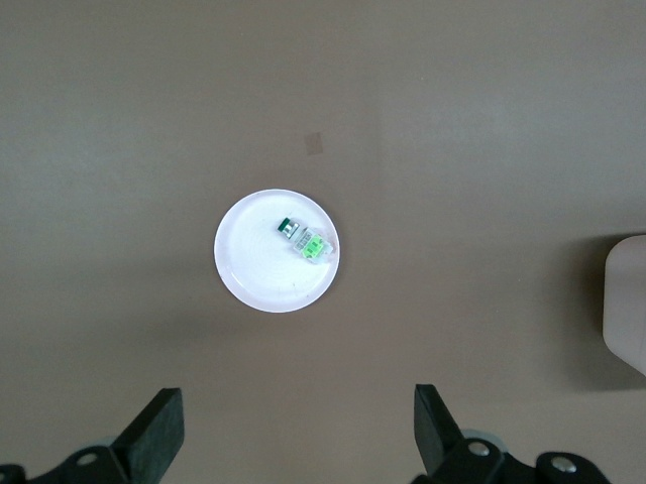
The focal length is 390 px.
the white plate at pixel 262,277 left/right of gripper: left
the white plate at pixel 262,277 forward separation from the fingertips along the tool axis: 424mm
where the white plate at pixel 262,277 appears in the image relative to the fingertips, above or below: above
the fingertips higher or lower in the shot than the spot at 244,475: higher
